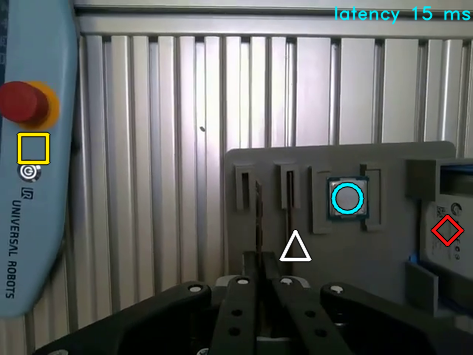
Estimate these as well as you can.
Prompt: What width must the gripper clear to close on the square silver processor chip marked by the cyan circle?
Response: About 3.4 centimeters.

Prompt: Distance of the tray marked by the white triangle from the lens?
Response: About 25.7 centimeters.

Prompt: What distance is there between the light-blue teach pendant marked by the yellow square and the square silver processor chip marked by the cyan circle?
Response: About 25.3 centimeters.

